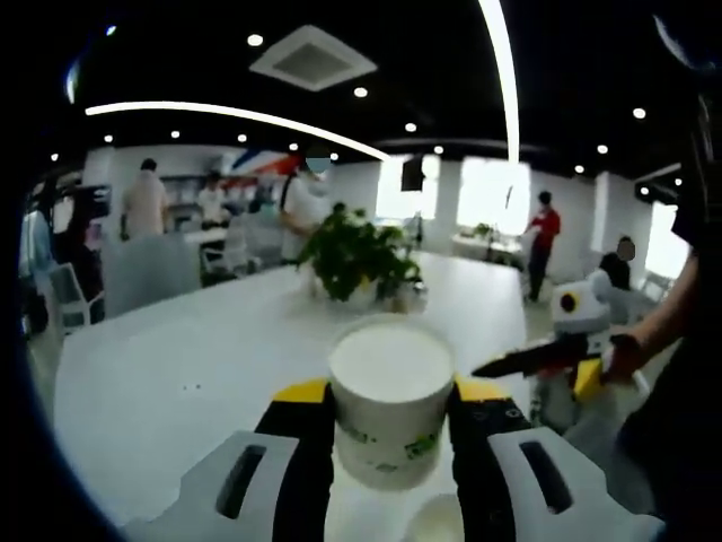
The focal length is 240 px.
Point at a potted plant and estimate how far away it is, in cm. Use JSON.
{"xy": [354, 256], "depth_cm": 65.9}
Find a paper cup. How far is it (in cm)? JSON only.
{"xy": [392, 364], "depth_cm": 9.0}
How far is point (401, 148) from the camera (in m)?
5.150
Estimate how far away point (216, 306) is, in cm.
69.1
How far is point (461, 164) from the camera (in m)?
4.753
